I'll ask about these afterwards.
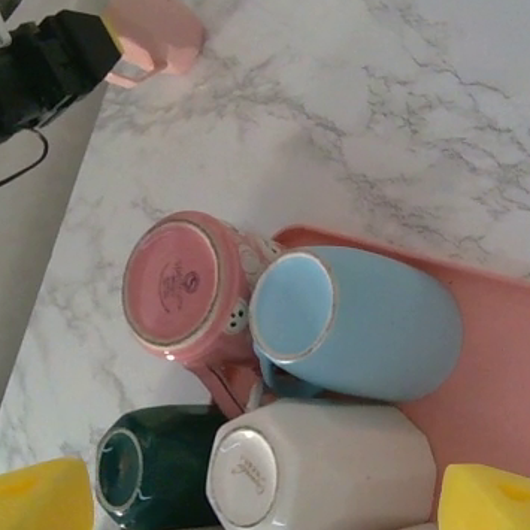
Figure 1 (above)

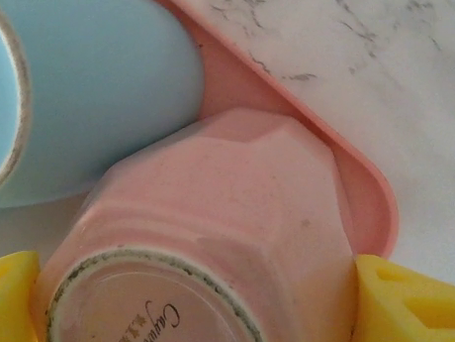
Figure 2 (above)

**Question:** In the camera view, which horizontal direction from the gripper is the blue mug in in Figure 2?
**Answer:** left

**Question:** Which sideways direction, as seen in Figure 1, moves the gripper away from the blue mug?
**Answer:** left

